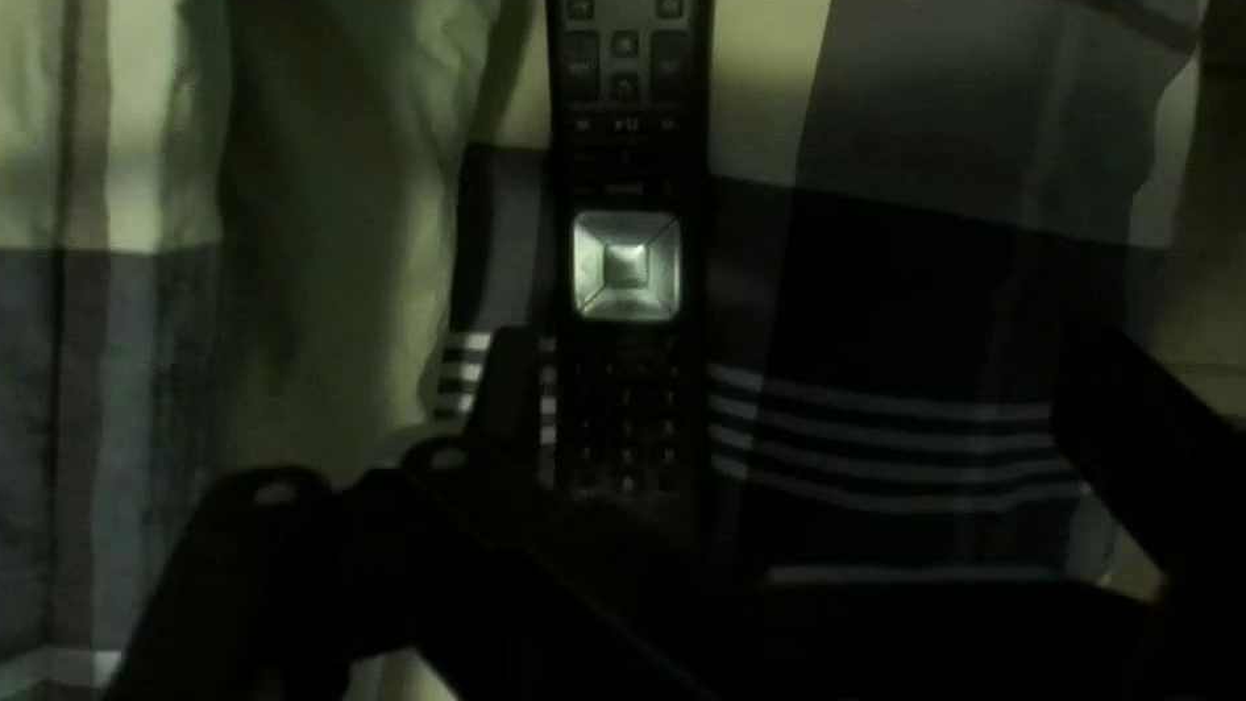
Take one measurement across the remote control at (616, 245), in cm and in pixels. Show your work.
Physical size ≈ 4.7 cm
Edge pixels: (553, 245), (706, 247)
Size in the image = √((706 − 553)² + (247 − 245)²) = 153 px
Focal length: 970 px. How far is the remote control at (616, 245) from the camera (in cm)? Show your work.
Distance = focal length × physical size / size in the image = 970 × 4.7 / 153 = 29.8 cm
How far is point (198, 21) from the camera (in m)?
0.137
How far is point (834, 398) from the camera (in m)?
0.296
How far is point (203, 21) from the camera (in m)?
0.140
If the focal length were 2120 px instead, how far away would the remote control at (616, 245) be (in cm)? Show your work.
Distance = focal length × physical size / size in the image = 2120 × 4.7 / 153 = 65.1 cm
